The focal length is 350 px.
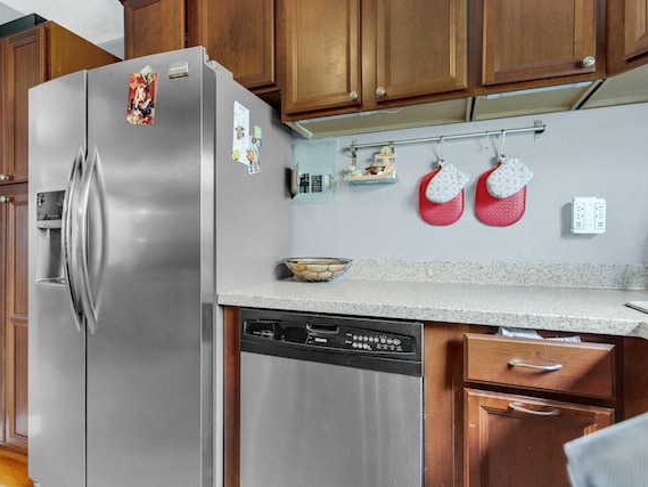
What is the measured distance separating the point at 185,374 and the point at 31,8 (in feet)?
8.06

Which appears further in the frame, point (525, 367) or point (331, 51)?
point (331, 51)

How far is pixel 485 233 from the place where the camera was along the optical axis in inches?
60.4

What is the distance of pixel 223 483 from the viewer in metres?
1.24

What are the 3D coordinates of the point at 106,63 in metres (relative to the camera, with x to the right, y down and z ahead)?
(-1.25, -1.03, 1.97)

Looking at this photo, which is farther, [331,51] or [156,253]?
[331,51]

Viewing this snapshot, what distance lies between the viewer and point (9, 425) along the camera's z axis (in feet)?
5.82

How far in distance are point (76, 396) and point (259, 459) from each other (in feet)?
2.46

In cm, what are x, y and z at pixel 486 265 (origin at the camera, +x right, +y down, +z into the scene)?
(70, 9, 152)

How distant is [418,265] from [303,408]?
83 cm

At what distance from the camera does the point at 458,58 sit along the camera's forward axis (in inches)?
49.0

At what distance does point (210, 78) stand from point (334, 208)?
0.84 metres

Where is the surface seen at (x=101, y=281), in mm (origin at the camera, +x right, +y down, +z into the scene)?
(-797, 135, 1234)

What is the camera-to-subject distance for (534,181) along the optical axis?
4.84ft

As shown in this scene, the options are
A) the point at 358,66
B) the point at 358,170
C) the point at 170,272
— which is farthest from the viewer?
the point at 358,170

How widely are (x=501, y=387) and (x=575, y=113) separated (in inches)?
45.4

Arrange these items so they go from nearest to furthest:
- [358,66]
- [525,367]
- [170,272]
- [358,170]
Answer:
1. [525,367]
2. [170,272]
3. [358,66]
4. [358,170]

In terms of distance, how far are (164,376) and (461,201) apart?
1370 mm

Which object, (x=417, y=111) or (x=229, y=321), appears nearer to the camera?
(x=229, y=321)

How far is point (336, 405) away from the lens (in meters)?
1.07

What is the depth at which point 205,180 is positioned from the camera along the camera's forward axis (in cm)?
114

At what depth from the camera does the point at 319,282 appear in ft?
4.90

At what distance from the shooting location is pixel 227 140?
1.23 metres
